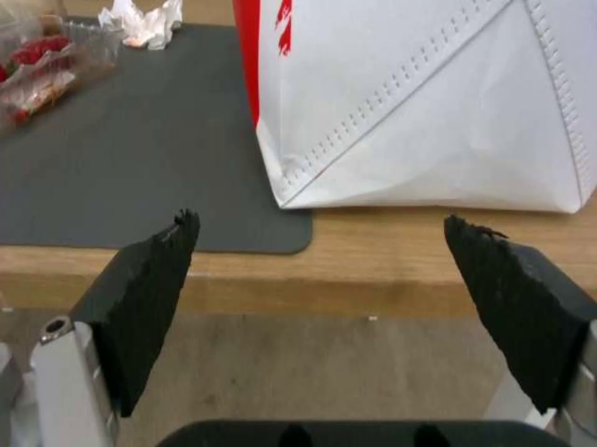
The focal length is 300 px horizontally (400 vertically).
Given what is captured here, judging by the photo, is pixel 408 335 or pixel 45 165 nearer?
pixel 45 165

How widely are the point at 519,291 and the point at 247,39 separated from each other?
158 mm

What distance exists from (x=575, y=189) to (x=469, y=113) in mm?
91

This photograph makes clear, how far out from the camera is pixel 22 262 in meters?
0.162

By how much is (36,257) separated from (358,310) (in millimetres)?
178

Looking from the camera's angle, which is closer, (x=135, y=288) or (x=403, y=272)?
(x=135, y=288)

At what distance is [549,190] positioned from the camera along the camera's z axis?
0.184m

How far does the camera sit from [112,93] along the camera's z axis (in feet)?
0.996

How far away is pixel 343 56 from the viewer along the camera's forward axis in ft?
0.488

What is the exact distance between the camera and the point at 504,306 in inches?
3.70

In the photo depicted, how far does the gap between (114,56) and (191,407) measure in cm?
70.2

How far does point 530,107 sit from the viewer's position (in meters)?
0.156

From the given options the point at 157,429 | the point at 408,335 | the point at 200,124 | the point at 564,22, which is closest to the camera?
the point at 564,22

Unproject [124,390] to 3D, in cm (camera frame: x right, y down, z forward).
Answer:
(-4.6, 3.3, 8.0)

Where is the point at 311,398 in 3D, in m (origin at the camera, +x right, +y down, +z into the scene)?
(0.035, 0.372, 0.862)

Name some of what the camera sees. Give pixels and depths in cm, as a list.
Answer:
- takeout bag (430, 105): 15.5 cm

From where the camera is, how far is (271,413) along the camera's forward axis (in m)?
0.834

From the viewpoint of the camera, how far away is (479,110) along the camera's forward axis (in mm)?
156
